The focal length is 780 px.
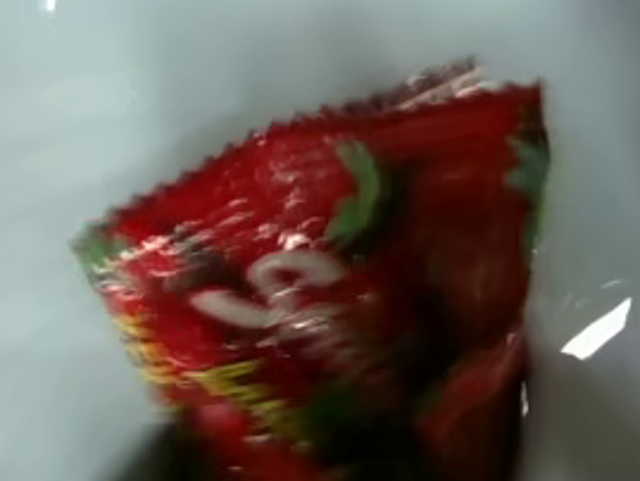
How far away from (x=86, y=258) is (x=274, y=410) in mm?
29

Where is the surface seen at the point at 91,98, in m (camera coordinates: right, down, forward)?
(-0.026, -0.016, 0.087)

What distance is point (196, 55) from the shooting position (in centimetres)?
8.9

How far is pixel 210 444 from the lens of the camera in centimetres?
9.1

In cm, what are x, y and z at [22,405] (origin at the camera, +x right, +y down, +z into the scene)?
(-3.7, 2.0, 9.5)

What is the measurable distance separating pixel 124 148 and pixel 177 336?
0.074 feet

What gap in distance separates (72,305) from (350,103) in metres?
0.042

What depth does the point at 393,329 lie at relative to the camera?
0.299 feet

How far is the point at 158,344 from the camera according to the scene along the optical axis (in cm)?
8.9

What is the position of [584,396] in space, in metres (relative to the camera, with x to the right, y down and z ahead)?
(0.037, 0.022, 0.112)

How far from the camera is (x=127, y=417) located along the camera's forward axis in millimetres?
99

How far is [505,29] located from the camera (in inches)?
3.61

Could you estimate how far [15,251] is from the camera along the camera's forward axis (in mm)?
89

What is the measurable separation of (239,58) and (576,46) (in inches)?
1.60

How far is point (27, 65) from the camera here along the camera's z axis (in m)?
0.084

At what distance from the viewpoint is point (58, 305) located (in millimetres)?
93

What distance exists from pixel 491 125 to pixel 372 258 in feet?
0.070

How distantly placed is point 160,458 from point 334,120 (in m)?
0.041
